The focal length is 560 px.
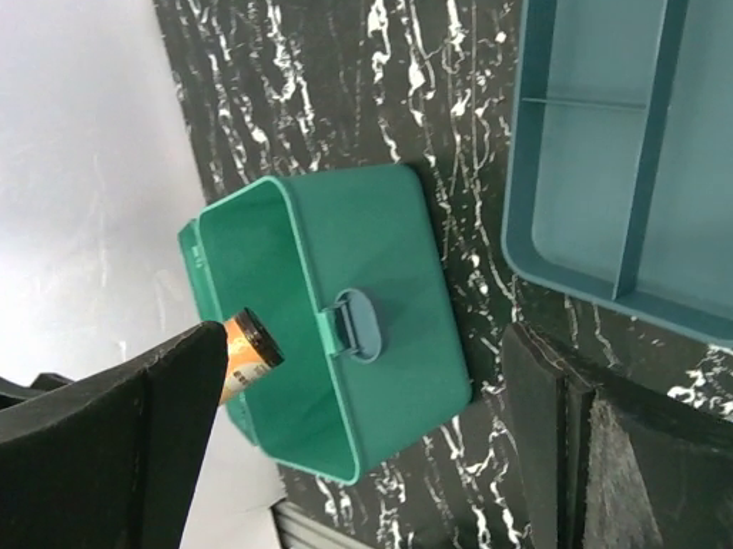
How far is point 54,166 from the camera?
68.0 centimetres

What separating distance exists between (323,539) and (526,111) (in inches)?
24.14

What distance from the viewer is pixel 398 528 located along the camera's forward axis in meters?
0.581

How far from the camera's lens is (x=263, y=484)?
2.648 ft

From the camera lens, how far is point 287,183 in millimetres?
361

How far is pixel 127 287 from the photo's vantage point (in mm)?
718

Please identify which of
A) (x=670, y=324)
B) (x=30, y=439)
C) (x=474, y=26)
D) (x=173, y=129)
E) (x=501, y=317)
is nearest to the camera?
(x=30, y=439)

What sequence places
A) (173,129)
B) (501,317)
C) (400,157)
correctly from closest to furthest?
1. (501,317)
2. (400,157)
3. (173,129)

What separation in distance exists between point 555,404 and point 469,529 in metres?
0.441

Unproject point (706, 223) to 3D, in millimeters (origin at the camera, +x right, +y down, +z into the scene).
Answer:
(176, -27, 280)

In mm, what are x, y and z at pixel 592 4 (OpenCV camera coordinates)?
(124, -148, 298)

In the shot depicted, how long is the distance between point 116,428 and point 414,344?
324 millimetres

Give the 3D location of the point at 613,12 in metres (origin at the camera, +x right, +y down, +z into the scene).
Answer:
(0.133, -0.141, 0.291)

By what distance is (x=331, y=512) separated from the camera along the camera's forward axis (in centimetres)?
69.1

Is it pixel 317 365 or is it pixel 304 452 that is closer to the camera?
pixel 304 452

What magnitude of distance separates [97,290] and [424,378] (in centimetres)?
47.3

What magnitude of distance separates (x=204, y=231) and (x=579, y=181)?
0.302 meters

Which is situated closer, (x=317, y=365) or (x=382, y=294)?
(x=382, y=294)

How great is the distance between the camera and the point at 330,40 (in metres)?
0.479

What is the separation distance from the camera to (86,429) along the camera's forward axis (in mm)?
80

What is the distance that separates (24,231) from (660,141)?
661mm

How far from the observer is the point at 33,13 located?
67.7cm
